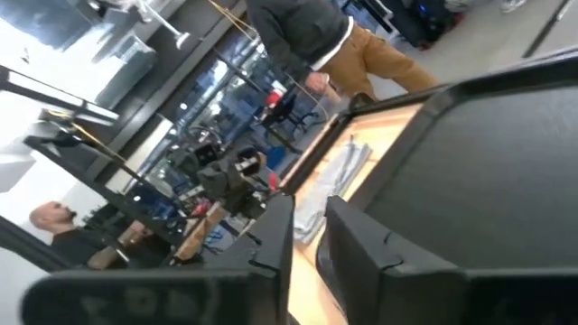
> Say whether the spot at pixel (421, 18) is located less than 600 cm from the camera that shot this.
A) Yes
B) No
A
> Which object lies further away from the lens, the spot at pixel (299, 178) or the spot at pixel (105, 84)?
A) the spot at pixel (299, 178)
B) the spot at pixel (105, 84)
B
> Of the two, the spot at pixel (457, 86) and the spot at pixel (245, 63), which is closest to the camera?
A) the spot at pixel (245, 63)
B) the spot at pixel (457, 86)
B
> Which lies at a shorter distance from the camera: the spot at pixel (427, 130) or the spot at pixel (37, 249)?
A) the spot at pixel (37, 249)
B) the spot at pixel (427, 130)
B
> need distance the spot at pixel (245, 63) to the spot at pixel (299, 178)
A) 208.3 cm
B) 411.1 cm
C) 148.3 cm
D) 292.7 cm
B
